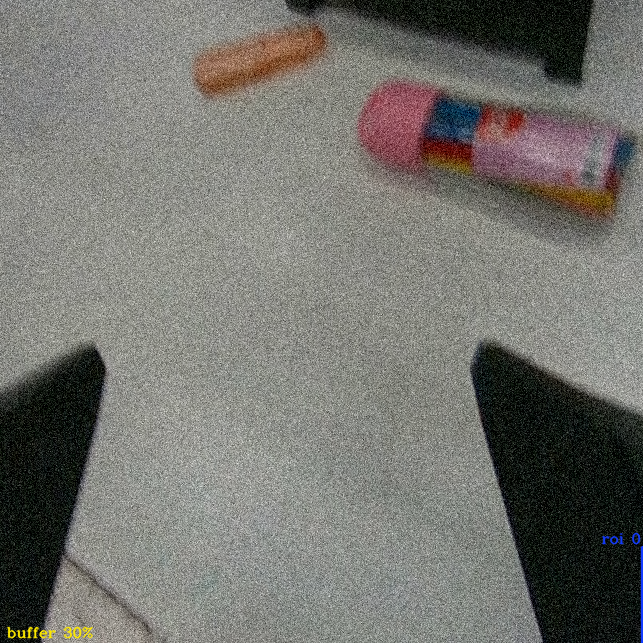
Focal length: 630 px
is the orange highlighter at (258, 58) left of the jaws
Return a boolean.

True

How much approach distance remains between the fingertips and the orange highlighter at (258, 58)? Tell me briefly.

26.2 cm more.

